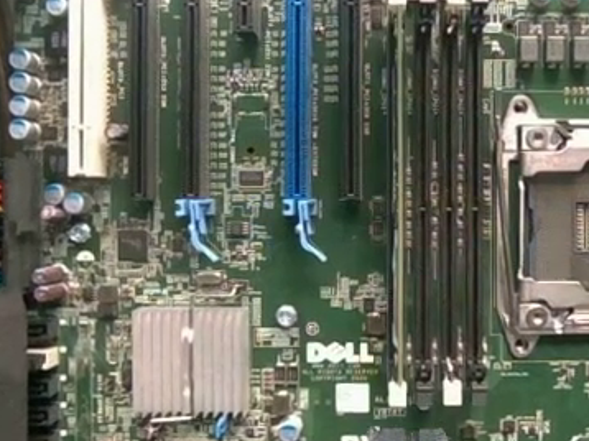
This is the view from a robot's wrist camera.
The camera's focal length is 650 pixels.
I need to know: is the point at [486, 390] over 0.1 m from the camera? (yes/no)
yes
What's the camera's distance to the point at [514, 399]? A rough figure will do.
0.25 m
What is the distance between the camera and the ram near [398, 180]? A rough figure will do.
0.25 m
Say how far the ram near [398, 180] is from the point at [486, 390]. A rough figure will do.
0.09 m
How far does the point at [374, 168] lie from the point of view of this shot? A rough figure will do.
0.26 m
